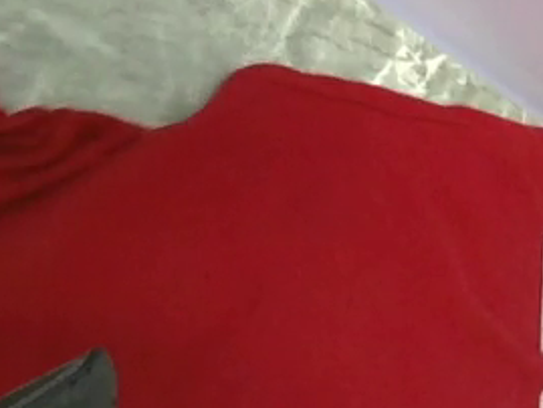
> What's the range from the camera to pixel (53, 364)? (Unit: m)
Roughly 0.348 metres.
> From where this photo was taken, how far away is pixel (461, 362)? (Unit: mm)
It's roughly 491 millimetres from the lens.
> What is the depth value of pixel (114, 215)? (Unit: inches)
Estimated at 14.5 inches.
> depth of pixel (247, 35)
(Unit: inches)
Estimated at 16.4 inches.
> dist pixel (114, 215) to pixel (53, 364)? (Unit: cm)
Straight line: 7.1 centimetres.
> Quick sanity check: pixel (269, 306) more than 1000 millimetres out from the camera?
No.
